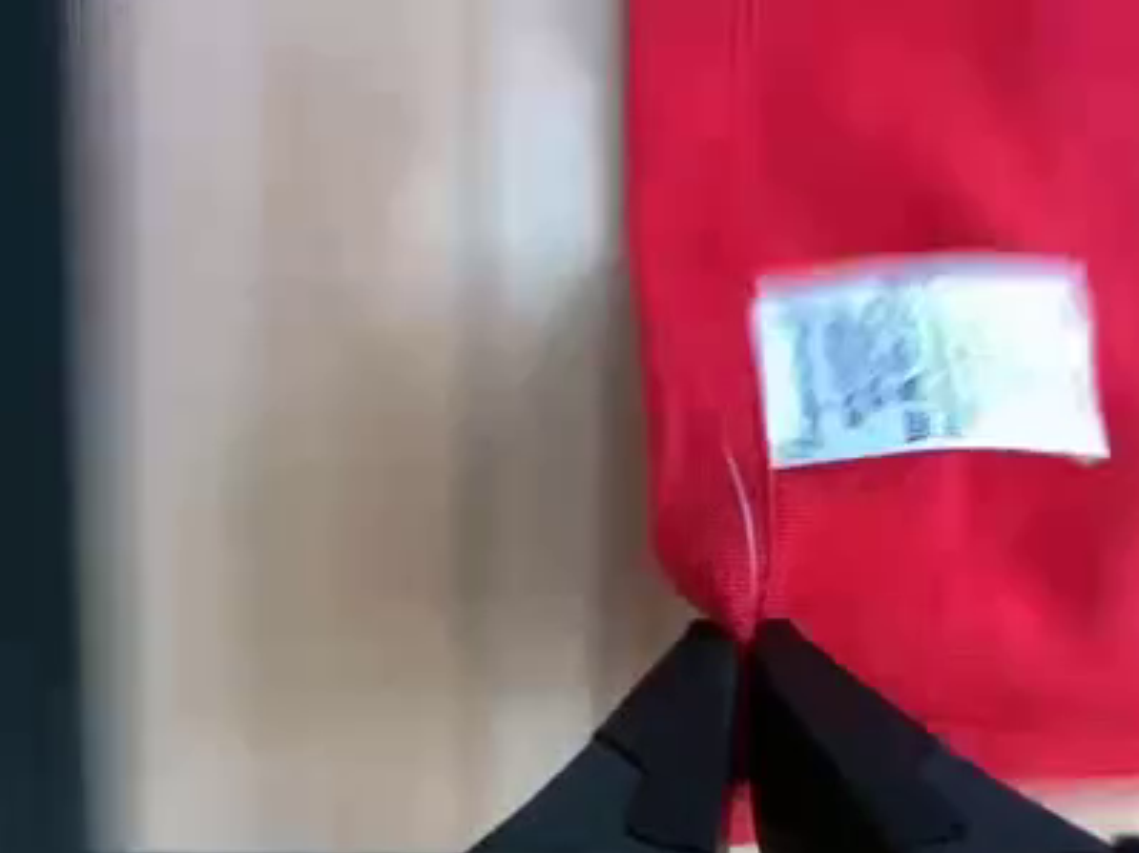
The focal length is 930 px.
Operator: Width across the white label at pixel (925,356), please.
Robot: 25 mm
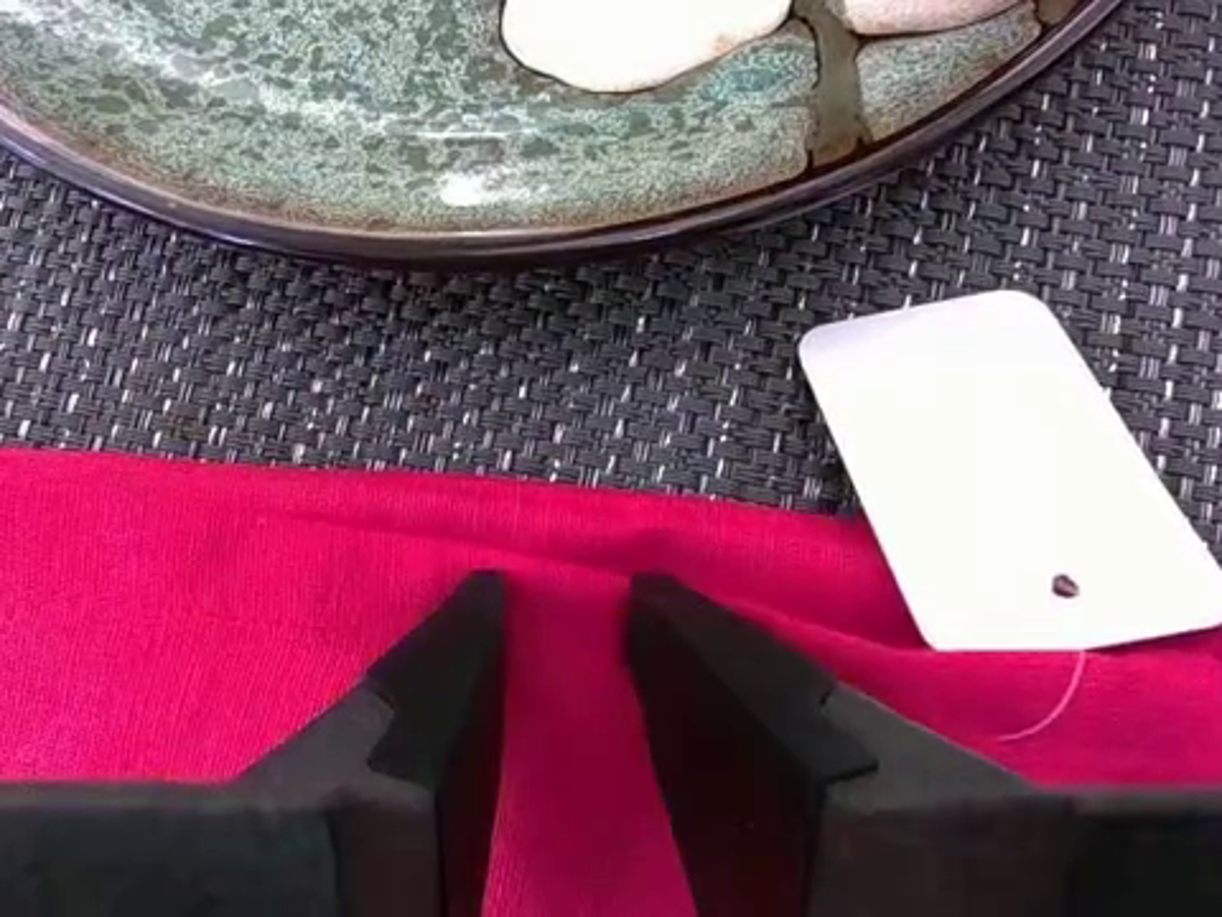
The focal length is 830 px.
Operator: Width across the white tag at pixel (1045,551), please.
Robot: 36 mm
